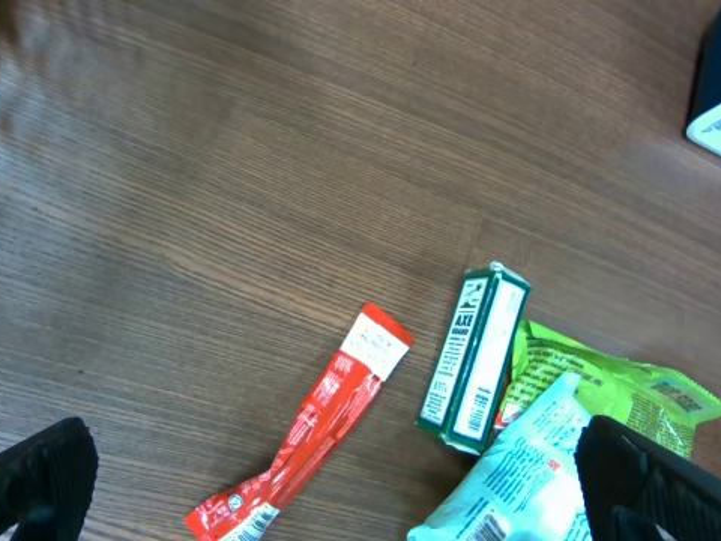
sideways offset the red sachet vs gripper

4.9 centimeters to the left

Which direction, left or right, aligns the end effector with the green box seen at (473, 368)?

Right

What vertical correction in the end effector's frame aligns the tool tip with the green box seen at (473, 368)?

8.4 centimeters down

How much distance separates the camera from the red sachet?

23.6 centimeters

